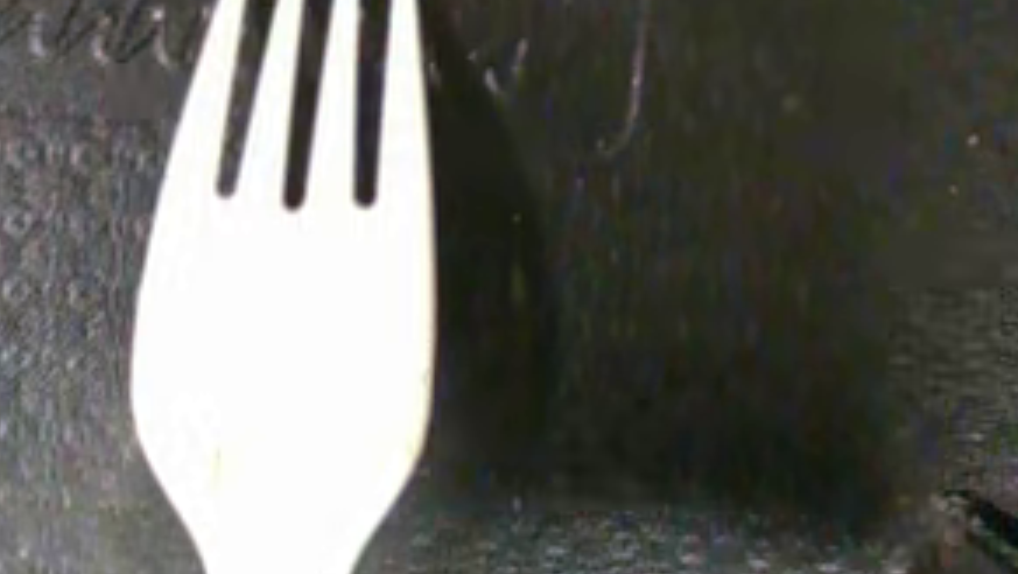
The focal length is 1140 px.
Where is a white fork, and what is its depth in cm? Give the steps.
Position in the image: (281, 355)
Endpoints: (136, 352), (432, 372)
Size in pixels = √((432 − 136)² + (372 − 352)²) = 297 px
Actual size ≈ 2.6 cm
Distance from the camera = focal length × actual size / size in pixels = 1140 × 2.6 / 297 = 10.0 cm
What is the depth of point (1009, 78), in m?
0.107
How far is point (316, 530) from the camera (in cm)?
9.8
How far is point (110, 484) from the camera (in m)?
0.108
